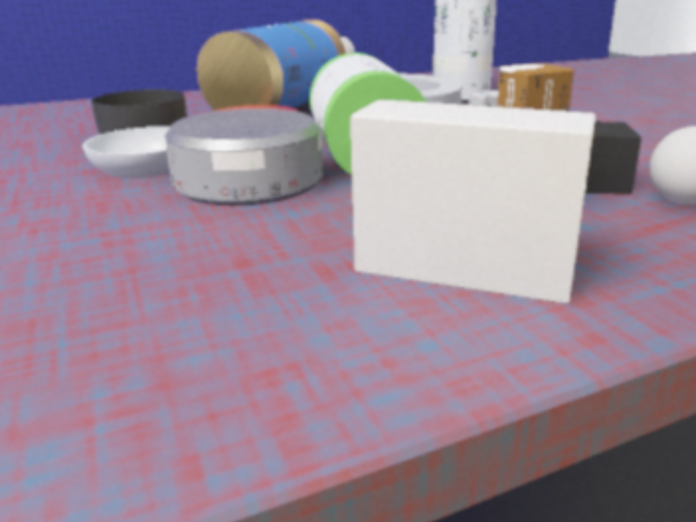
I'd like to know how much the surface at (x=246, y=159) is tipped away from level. 88°
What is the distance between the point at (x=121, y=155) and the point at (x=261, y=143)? 0.097m
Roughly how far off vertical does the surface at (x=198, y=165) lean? 0°
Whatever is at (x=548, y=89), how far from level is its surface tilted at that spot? 90°
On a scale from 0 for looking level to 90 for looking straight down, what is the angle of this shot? 26°
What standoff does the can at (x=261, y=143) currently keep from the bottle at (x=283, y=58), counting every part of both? 0.092m
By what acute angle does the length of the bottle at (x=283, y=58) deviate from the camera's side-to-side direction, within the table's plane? 64°
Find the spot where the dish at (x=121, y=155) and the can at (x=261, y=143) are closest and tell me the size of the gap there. 0.004m
